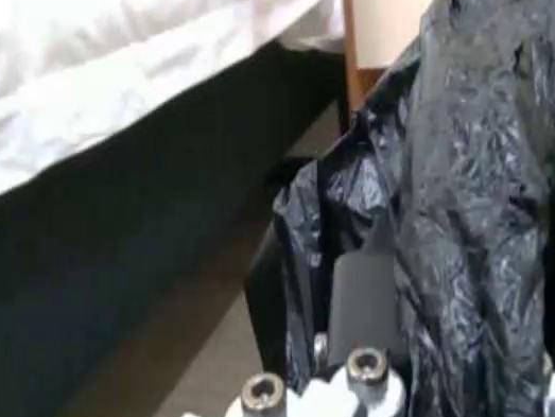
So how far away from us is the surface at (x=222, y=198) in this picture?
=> 62.7 cm
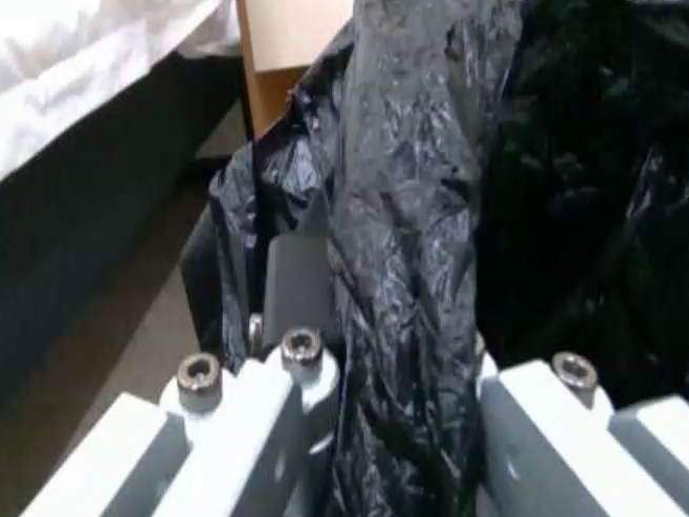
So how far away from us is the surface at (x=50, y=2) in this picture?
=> 36.6 cm
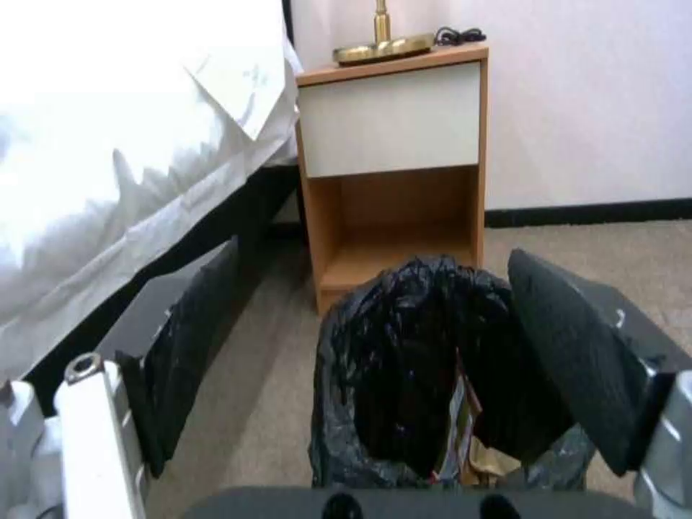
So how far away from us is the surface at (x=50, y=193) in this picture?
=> 29.3 cm
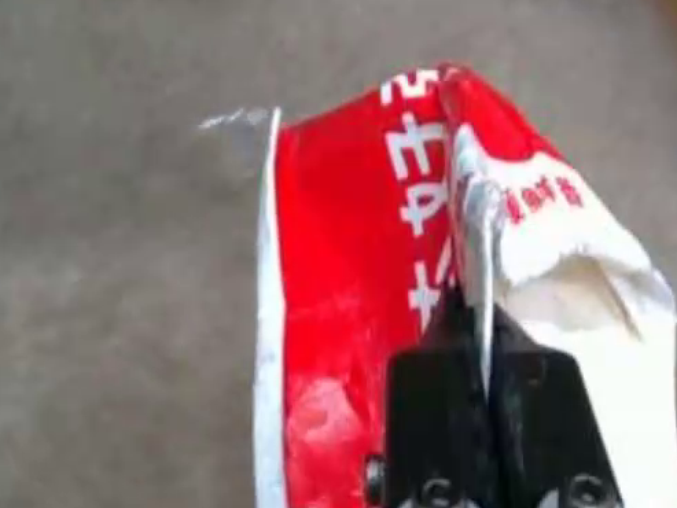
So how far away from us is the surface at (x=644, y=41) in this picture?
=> 51.1 cm
